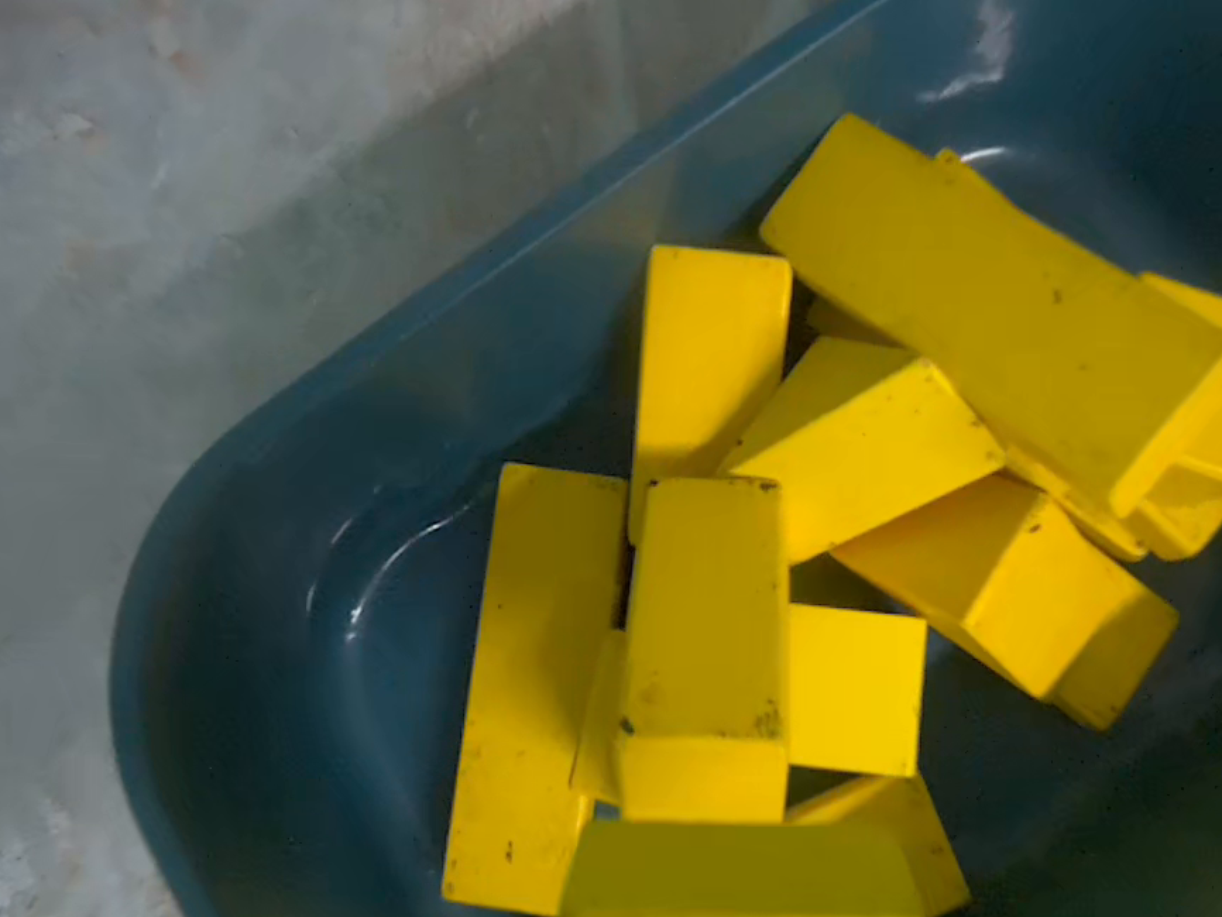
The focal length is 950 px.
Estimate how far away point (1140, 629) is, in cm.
20.7
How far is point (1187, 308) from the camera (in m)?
0.167
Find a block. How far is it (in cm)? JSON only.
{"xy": [552, 580], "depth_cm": 20.9}
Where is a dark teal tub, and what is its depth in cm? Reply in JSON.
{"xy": [1097, 45], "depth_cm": 19.4}
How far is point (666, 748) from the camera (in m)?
0.154
